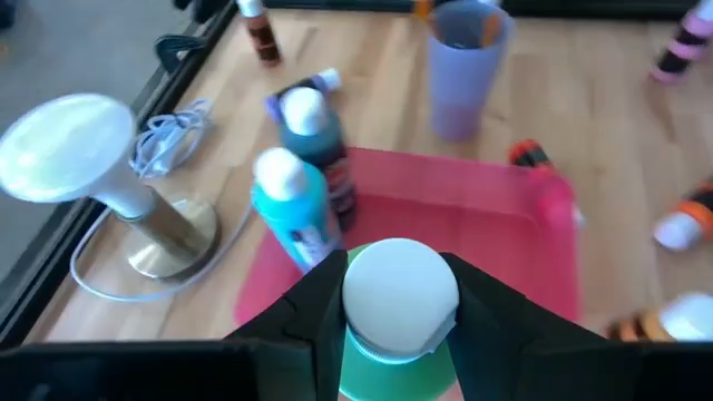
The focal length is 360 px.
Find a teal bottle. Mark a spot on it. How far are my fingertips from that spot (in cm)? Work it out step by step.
Where the fingertips would meet: at (393, 267), depth: about 11.0 cm
Teal bottle: at (287, 195), depth: about 22.9 cm
Forward = object depth - fingertip depth = 22.9 - 11.0 = 11.9 cm
Right of the fingertips: about -5.6 cm
Down from the fingertips: about -2.4 cm
Distance = sqrt(forward^2 + right^2 + down^2) = sqrt(11.9^2 + (-5.6)^2 + (-2.4)^2) = 13.4 cm
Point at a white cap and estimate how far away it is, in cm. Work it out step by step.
Pixel: (279, 168)
Edge pixels: (273, 148), (286, 199)
Span in pixels = sqrt((286 - 273)^2 + (199 - 148)^2) = 53 px
True span: about 3.3 cm
Distance from the camera = focal length * true span / span in pixels = 360 * 3.3 / 53 = 22.4 cm
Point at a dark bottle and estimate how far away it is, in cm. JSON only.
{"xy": [310, 129], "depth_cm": 25.9}
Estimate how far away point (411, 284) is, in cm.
8.3
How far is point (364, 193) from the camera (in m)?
0.399
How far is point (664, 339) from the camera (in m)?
0.236
